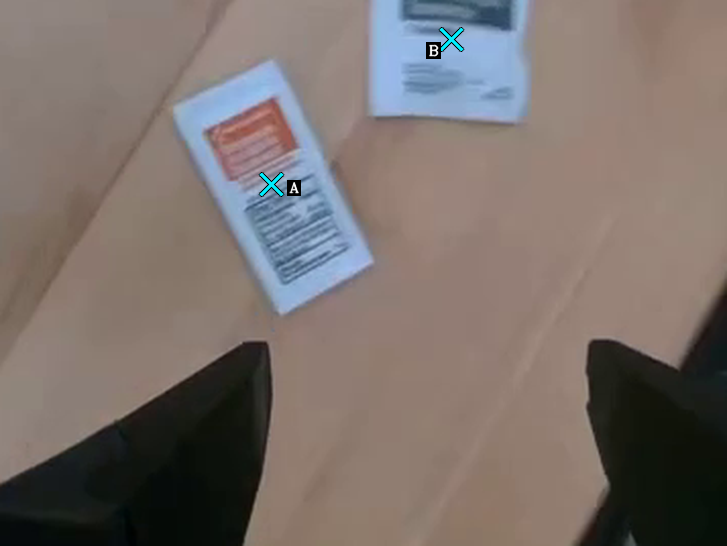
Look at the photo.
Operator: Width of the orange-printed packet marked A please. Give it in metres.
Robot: 0.032 metres.
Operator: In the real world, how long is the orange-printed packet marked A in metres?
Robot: 0.064 metres.
